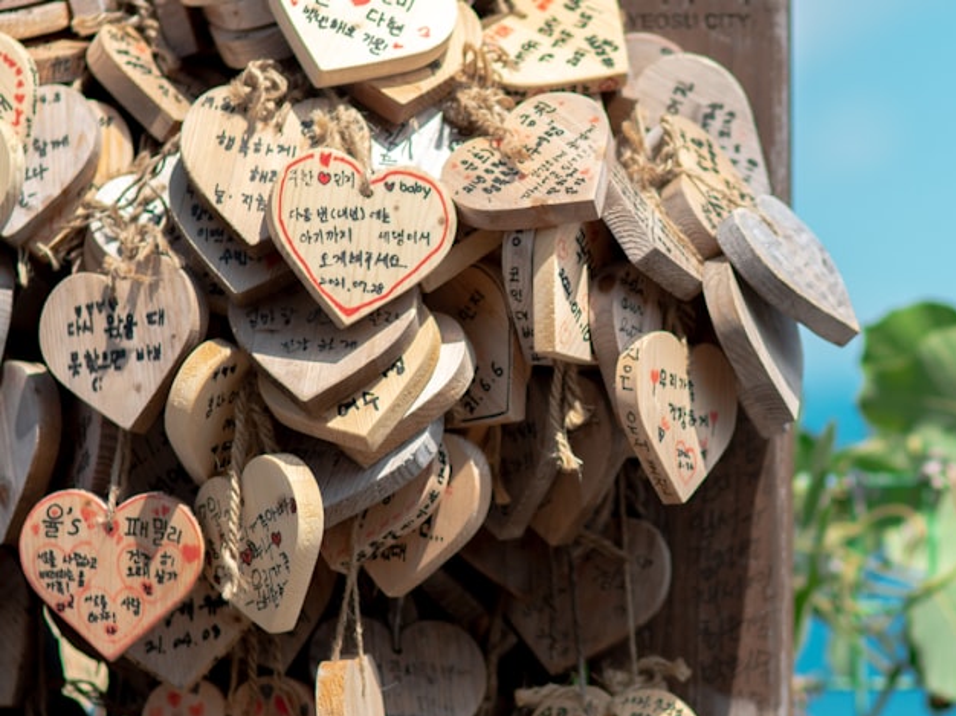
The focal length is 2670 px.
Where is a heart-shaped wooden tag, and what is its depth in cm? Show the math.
Pixel: (358, 229)
Opposite edges: (266, 211), (449, 248)
Size in the image = sqrt((449 - 266)^2 + (248 - 211)^2) = 187 px
Actual size: about 7.7 cm
Distance from the camera = focal length * actual size / size in the image = 2670 * 7.7 / 187 = 109.9 cm
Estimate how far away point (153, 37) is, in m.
1.199
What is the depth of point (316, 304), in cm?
112.4
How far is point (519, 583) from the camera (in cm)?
126.4
